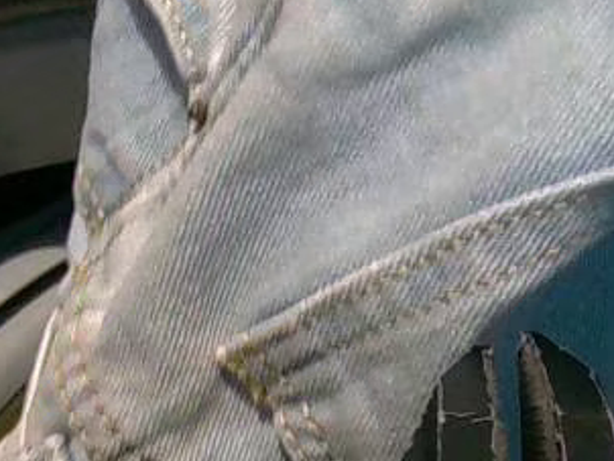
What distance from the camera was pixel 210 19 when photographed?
14.7cm

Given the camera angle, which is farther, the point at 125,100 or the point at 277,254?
the point at 125,100

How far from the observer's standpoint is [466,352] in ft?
0.38

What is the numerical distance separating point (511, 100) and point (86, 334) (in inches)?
3.51

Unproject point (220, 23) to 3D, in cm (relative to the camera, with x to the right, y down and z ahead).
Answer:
(-1.4, -3.5, 14.5)

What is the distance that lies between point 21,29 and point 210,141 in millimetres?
228

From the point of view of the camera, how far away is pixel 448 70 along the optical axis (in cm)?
11.7

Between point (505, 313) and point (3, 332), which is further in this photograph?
point (3, 332)

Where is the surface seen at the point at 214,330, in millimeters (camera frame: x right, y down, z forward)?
(-15, 16, 138)

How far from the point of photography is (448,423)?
0.09m

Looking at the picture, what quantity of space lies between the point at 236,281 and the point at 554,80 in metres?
0.06

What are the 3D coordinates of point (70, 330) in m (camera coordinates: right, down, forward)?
(-0.045, 0.019, 0.164)

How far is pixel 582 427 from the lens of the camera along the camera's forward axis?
0.08m

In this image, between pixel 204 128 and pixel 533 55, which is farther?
pixel 204 128

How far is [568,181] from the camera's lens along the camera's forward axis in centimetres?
10.9

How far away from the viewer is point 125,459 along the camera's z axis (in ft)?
0.49

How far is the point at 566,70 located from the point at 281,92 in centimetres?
4.2

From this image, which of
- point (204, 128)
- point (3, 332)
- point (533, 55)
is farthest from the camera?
point (3, 332)

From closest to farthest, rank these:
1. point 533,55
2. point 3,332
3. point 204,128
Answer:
point 533,55 < point 204,128 < point 3,332

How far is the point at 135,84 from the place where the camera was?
0.16 m

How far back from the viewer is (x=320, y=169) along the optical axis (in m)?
0.13

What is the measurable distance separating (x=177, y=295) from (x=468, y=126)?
57 millimetres

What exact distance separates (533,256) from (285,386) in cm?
4.6
